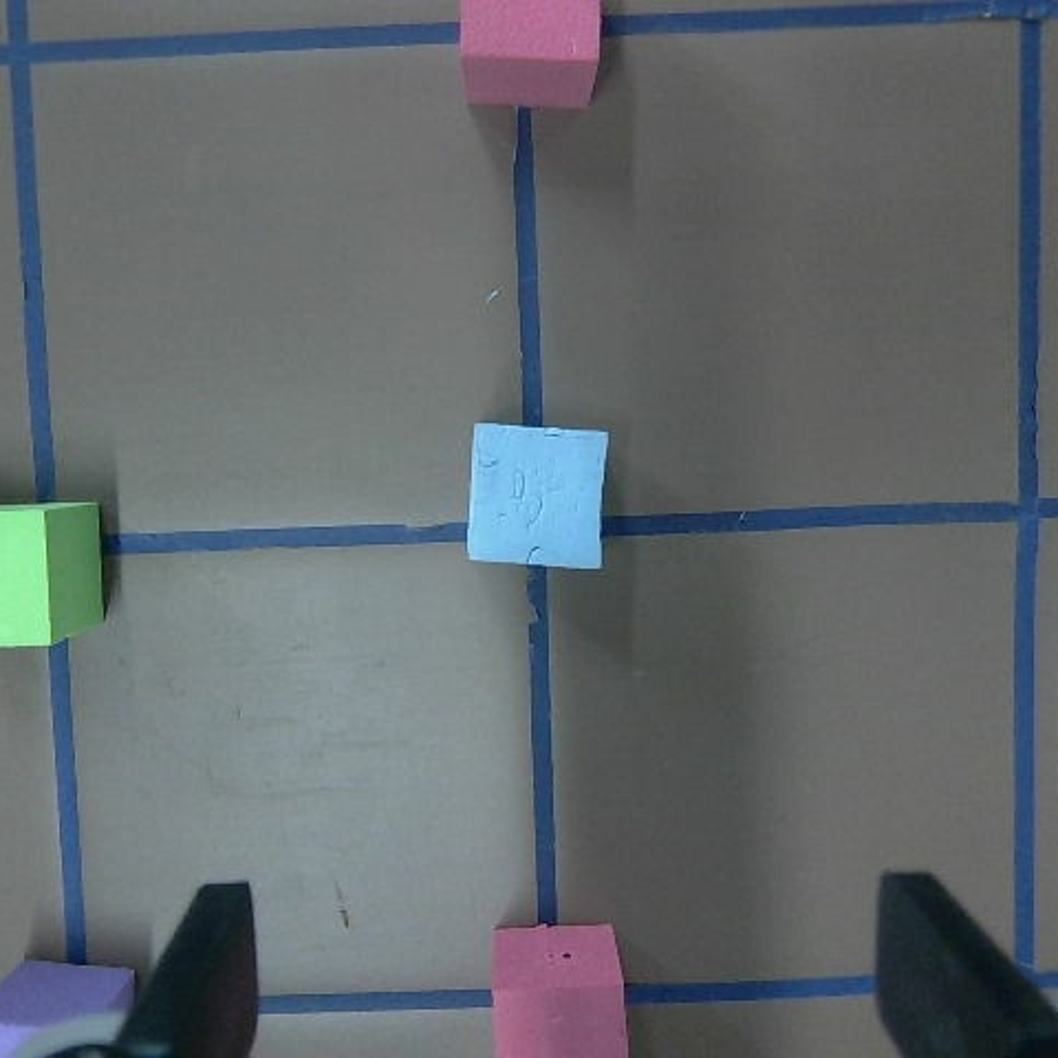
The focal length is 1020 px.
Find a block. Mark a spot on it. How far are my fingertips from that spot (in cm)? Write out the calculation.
Where the fingertips would meet: at (559, 899), depth ≈ 16.0 cm
Block: at (1, 574), depth ≈ 45.7 cm
Ahead = object depth - fingertip depth = 45.7 - 16.0 = 29.7 cm
Right of the fingertips ≈ -22.6 cm
Down from the fingertips ≈ -3.9 cm
Total distance = sqrt(ahead^2 + right^2 + down^2) = sqrt(29.7^2 + (-22.6)^2 + (-3.9)^2) = 37.5 cm
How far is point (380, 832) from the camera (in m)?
0.517
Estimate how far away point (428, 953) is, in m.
0.521
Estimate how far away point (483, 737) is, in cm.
51.2
